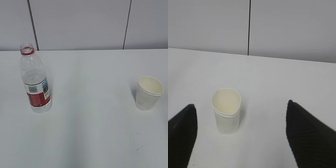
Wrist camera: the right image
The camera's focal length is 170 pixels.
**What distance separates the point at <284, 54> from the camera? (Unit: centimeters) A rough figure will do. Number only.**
69

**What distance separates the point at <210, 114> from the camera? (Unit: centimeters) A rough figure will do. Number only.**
45

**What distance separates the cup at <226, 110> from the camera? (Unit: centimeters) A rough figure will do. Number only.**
43

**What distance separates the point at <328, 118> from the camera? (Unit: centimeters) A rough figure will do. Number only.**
45

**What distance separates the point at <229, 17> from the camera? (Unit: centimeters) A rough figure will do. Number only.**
61

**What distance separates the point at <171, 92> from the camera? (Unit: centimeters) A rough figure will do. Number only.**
50

